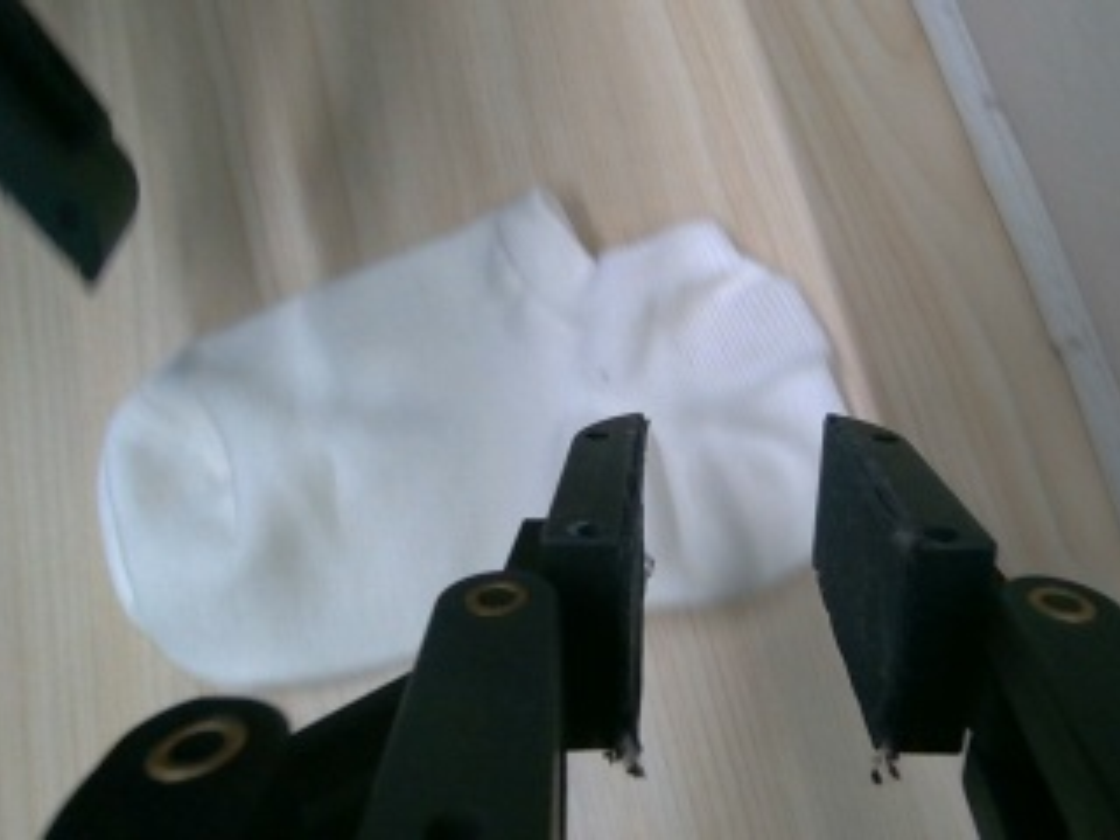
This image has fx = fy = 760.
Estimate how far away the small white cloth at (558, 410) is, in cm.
16.1
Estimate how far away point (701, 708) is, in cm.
14.5
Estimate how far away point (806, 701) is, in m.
0.14
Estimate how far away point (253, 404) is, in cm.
16.5
